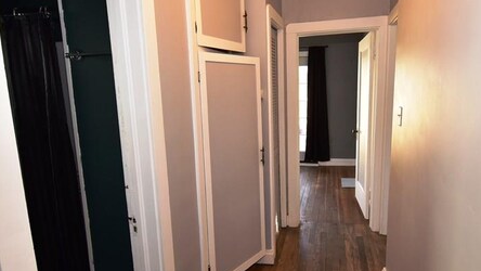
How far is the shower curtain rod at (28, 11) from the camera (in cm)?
202.5
